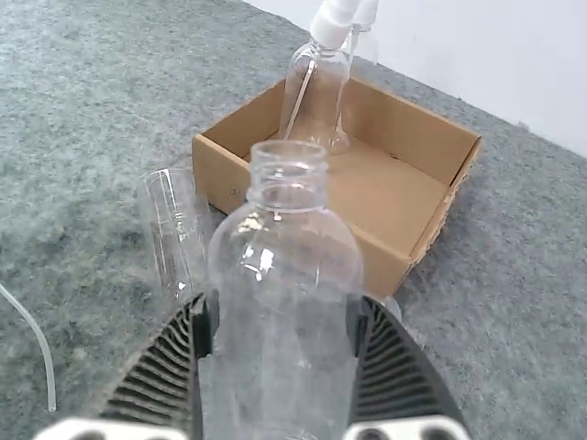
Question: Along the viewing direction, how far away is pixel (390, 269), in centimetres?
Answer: 22.8 centimetres

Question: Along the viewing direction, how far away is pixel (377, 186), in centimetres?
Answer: 34.0 centimetres

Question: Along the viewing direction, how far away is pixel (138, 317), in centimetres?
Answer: 23.3 centimetres

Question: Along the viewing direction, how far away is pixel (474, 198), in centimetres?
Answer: 34.9 centimetres

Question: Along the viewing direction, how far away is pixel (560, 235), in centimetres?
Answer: 33.8 centimetres

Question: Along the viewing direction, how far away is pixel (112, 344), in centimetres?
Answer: 22.2 centimetres

